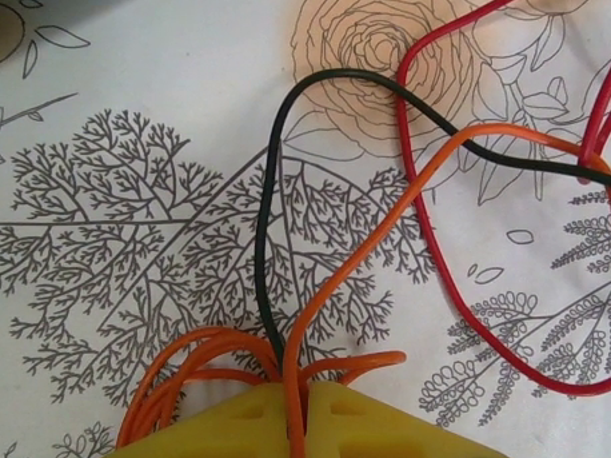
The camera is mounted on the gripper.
### Work out how far the spot at (143,393) is from the camera's viewpoint. Use inches.
3.8 inches

### Find the depth of the spot at (59,373). Use inches.
3.7 inches

### Give me the range from the camera to the spot at (155,74). Use inches.
4.0 inches

